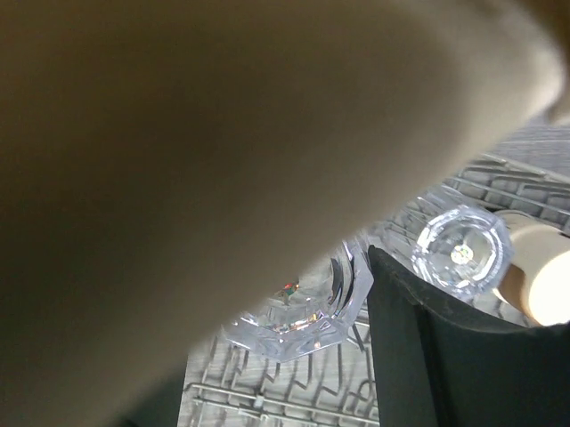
the point at (563, 223) distance from viewpoint - 0.332 m
estimated depth of the point at (546, 241) - 0.237 m
the point at (461, 412) z distance from camera - 0.068 m
